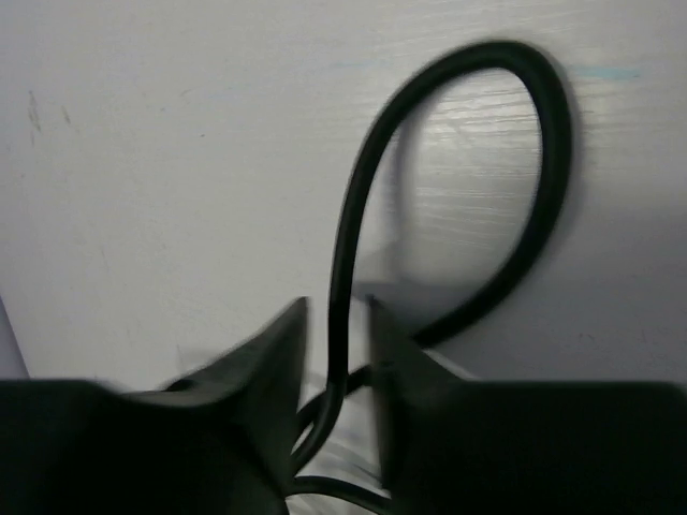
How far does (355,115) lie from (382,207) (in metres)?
0.030

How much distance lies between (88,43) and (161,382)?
203 mm

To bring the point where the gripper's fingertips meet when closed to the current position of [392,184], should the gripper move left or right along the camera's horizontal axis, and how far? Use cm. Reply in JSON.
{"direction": "right", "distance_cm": 1.8}

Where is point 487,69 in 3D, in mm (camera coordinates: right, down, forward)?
(34, -46, 104)

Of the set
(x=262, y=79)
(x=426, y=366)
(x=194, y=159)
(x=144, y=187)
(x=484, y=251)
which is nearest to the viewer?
(x=426, y=366)

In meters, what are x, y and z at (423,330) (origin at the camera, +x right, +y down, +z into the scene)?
(0.023, 0.024, 0.136)

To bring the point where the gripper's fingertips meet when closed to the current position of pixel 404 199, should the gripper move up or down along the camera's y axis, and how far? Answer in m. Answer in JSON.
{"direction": "up", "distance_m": 0.036}

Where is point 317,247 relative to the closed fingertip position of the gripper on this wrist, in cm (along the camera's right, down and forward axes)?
(-0.8, -2.2, 0.8)

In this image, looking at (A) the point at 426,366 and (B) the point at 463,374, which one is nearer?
(A) the point at 426,366

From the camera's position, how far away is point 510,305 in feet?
0.392

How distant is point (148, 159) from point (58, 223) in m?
0.152

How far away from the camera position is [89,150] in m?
0.242

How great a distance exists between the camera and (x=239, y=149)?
0.545ft

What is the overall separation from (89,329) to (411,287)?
1.000 ft

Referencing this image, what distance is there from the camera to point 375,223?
0.138 m

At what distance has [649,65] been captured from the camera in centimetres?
8.6

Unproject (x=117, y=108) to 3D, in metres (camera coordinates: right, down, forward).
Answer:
(-0.118, -0.074, 0.211)

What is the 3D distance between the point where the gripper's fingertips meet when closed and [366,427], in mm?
57

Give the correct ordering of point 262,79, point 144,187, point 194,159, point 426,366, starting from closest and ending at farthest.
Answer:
point 426,366 < point 262,79 < point 194,159 < point 144,187

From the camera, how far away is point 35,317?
41.3 centimetres

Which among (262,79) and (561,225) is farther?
(262,79)

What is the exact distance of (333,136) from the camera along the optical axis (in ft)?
0.452

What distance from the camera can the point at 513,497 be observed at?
29mm

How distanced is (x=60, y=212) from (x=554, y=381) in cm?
32.5

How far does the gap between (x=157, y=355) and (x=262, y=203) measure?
162mm

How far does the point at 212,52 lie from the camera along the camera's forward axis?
0.159m

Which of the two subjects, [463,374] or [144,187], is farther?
[144,187]
